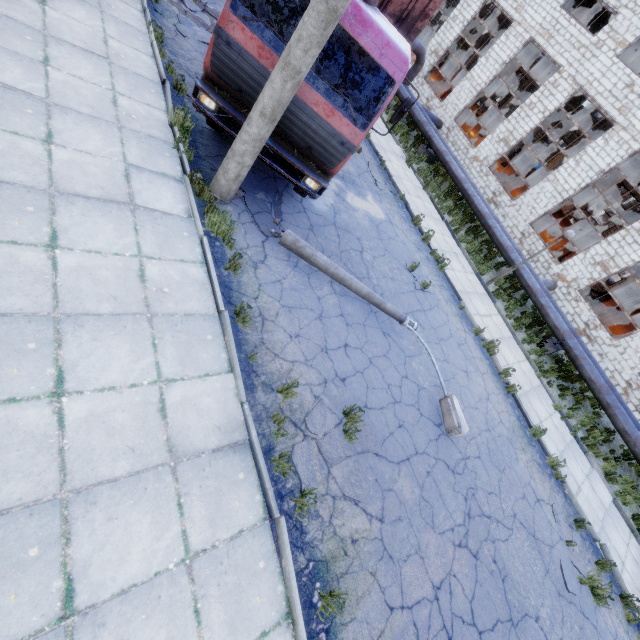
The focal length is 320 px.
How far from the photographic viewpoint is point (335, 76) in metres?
7.10

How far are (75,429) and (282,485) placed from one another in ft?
8.39

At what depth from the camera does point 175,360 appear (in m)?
4.37

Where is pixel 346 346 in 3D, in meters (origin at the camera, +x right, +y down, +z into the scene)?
(0.54, 0.54, 6.58)

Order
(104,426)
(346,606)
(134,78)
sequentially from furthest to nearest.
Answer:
(134,78), (346,606), (104,426)

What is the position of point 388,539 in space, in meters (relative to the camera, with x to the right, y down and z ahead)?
(1.06, 3.39, 4.95)

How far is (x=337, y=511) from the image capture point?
4.68 meters

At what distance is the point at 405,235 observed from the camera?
1134 cm

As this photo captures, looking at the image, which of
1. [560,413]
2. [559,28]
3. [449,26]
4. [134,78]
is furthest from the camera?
[449,26]

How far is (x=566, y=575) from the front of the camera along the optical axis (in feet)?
23.1

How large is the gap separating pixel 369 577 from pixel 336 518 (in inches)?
34.5

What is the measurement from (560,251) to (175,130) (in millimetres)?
22092

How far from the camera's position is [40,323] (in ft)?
12.0

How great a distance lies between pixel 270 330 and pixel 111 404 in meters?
2.58

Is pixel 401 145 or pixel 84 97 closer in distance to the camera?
pixel 84 97

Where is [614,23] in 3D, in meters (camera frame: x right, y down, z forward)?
(14.06, -14.15, 15.27)

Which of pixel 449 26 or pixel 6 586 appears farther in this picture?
pixel 449 26

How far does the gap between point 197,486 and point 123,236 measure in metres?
3.72

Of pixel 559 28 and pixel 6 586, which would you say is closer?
pixel 6 586

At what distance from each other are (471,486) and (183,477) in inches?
231

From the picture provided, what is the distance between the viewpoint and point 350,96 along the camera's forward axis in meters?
6.29

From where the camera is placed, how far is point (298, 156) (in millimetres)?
6340

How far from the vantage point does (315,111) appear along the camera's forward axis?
18.4ft
